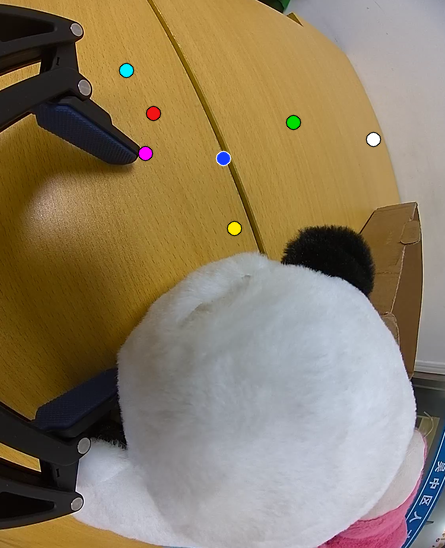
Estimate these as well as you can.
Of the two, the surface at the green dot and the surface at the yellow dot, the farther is the surface at the green dot.
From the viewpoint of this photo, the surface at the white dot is 47 cm away.
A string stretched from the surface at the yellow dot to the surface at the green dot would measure 15 cm.
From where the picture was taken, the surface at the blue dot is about 15 cm away.
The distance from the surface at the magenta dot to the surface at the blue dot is 6 cm.
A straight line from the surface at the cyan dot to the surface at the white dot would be 62 cm long.
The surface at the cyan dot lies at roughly 10 cm from the camera.
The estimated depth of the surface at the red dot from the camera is 12 cm.
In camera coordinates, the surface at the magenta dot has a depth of 12 cm.
